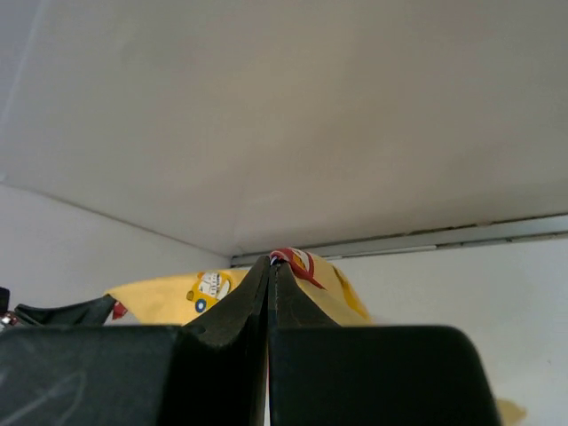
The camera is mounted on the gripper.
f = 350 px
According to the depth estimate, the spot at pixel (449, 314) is 494 millimeters from the camera.
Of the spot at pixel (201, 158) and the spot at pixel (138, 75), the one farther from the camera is the spot at pixel (201, 158).
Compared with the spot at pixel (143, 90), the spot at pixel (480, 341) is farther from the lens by 74 millimeters.
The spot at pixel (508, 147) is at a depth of 350 millimeters.
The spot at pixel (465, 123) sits 331 millimeters from the camera.
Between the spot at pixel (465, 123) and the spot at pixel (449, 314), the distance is 286 millimeters.
